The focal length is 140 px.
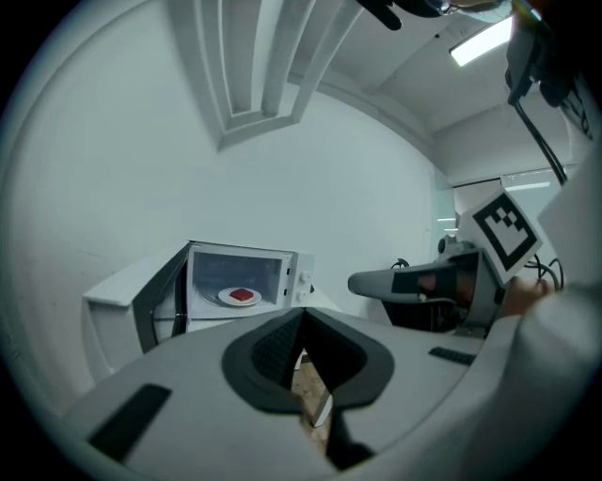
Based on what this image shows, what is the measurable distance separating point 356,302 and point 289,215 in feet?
3.135

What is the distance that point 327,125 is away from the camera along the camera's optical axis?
3.551ft

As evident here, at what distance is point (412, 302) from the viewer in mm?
98

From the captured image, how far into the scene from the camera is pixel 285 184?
0.961 m

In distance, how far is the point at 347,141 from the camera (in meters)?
1.143

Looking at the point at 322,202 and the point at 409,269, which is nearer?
the point at 409,269

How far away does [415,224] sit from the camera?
1451 millimetres

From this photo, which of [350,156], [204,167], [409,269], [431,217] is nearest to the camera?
[409,269]

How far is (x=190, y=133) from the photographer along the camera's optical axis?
1.513 ft

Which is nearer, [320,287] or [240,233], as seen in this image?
[240,233]

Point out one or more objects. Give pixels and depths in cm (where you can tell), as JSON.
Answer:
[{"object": "open door", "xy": [155, 305]}, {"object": "plate", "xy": [242, 297], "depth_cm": 45.0}]

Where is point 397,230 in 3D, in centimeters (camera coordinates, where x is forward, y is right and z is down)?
(133.1, 100.6, -9.3)

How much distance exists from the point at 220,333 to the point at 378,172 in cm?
162.2

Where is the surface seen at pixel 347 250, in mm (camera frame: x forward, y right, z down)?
(1123, 371, 90)

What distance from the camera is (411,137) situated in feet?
5.057

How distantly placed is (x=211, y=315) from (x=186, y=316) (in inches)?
3.15

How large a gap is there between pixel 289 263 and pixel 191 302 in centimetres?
33.8

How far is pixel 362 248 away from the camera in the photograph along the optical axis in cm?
117.5
